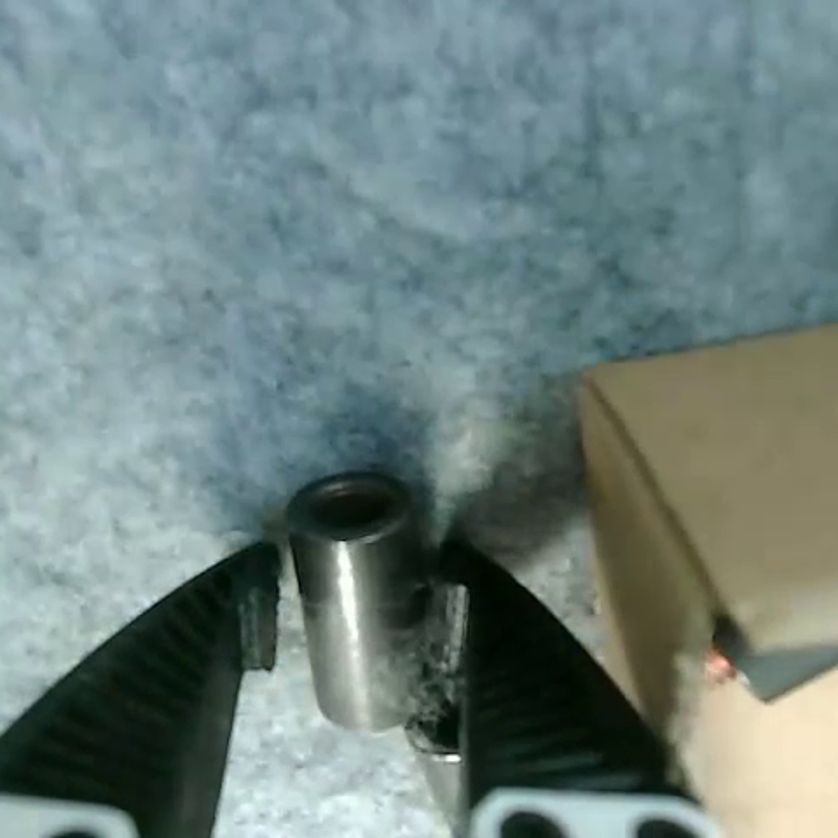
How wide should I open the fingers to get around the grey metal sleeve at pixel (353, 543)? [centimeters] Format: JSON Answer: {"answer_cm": 1.7}
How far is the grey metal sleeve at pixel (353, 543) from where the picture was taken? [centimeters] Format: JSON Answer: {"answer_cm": 9.5}
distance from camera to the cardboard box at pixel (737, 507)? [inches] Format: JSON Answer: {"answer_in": 2.8}
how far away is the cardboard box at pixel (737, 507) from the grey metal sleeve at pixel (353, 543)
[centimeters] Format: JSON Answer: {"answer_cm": 4.2}
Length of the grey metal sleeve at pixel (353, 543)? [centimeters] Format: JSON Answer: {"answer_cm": 3.6}
